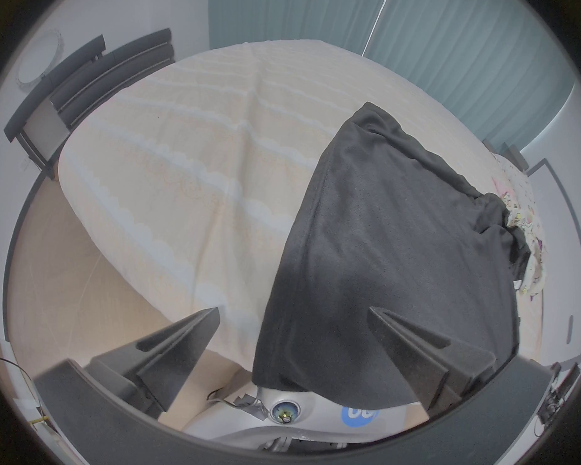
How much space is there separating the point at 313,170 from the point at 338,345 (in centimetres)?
15.5

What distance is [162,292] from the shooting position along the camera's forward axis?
10.0cm

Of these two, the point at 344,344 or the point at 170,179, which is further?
the point at 170,179

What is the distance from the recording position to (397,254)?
5.17 inches

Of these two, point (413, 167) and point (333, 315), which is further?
point (413, 167)

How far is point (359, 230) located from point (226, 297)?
4.66 inches

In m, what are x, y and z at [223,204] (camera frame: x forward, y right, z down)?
(0.125, -0.054, -0.022)

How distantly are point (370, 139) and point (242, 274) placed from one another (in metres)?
0.224

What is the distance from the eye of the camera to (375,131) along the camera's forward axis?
0.196 meters

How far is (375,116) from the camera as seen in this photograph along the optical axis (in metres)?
0.203

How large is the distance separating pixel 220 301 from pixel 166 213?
0.085 metres

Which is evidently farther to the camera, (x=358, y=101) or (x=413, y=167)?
(x=358, y=101)

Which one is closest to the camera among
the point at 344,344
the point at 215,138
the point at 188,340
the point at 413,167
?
the point at 188,340

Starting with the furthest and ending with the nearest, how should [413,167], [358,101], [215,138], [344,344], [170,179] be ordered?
[358,101] → [413,167] → [215,138] → [170,179] → [344,344]

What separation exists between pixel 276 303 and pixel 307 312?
0.074ft

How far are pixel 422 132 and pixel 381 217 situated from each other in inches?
12.42

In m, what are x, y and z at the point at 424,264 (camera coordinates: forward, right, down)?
(0.133, 0.136, 0.033)

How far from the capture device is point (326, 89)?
23.9 cm

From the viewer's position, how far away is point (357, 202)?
143mm

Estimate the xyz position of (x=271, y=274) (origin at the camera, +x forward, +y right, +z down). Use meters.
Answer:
(0.112, -0.013, 0.030)

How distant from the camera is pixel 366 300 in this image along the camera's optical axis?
115mm

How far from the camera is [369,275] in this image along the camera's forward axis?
0.122 metres

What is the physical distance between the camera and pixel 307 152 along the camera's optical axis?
0.533 ft
